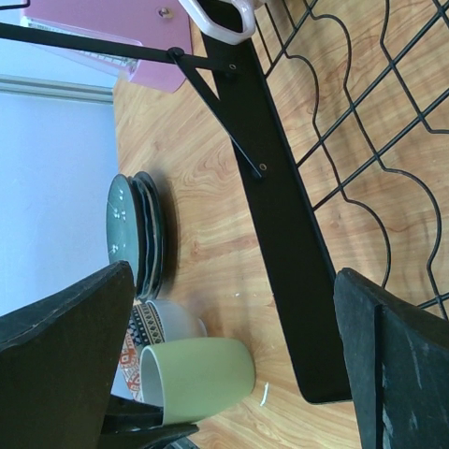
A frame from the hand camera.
estimated width of the pale green mug = 7.4 centimeters
length (the pale green mug) = 12.2 centimeters
the pale green mug range from camera = 38.4 centimeters
